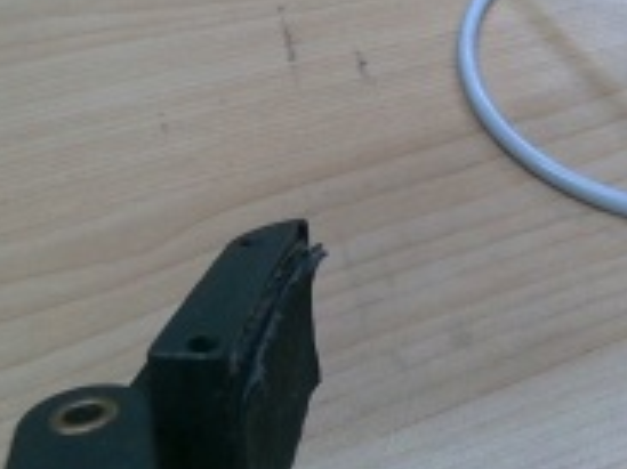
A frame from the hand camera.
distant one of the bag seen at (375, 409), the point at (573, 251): not in frame
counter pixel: (46, 80)
